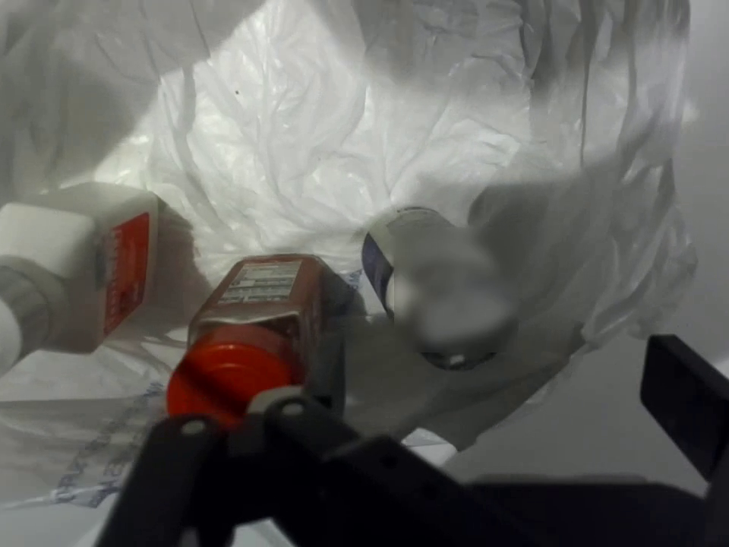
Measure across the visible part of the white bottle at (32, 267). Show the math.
Physical span ≈ 5.5 cm
Opposite edges: (16, 201), (52, 349)
Span in pixels = √((52 - 16)² + (349 - 201)²) = 152 px
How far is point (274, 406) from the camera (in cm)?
11.5
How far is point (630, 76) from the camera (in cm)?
21.5
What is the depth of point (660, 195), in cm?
19.3
